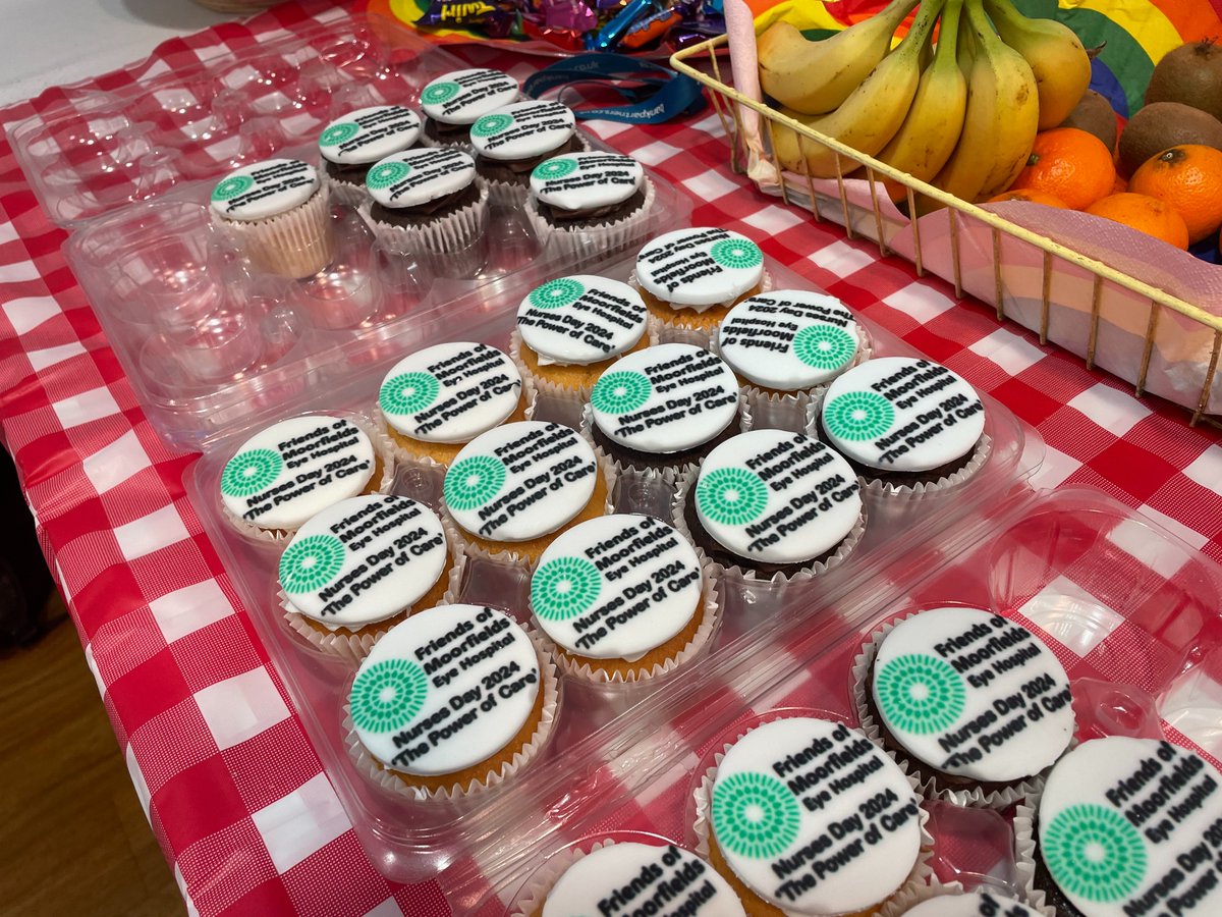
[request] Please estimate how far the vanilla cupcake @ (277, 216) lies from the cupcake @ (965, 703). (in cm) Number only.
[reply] 39.2
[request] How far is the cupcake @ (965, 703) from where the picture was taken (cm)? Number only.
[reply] 33.2
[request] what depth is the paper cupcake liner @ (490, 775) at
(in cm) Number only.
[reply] 33.7
